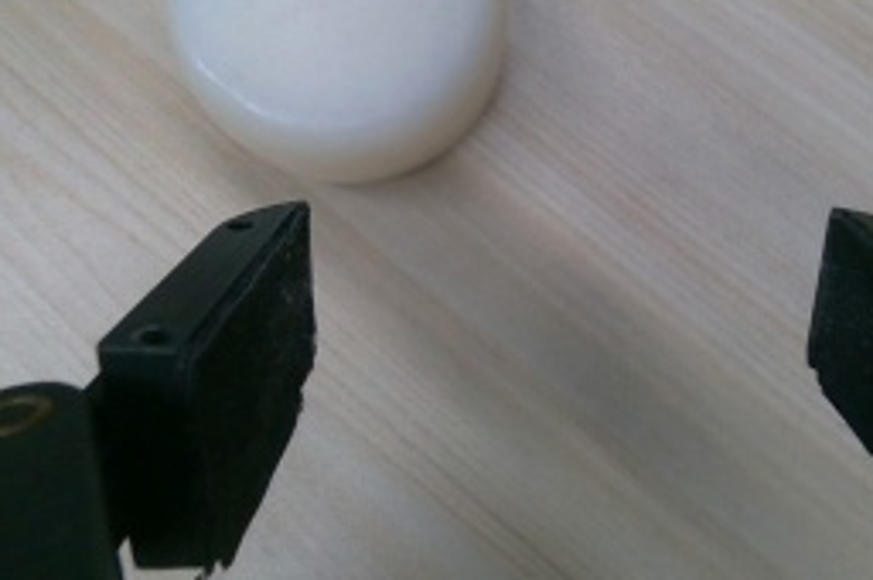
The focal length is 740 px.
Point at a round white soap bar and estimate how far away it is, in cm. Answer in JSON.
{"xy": [339, 5], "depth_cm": 13.5}
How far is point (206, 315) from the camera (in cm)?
6.9
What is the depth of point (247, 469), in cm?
7.6
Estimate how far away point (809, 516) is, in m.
0.152
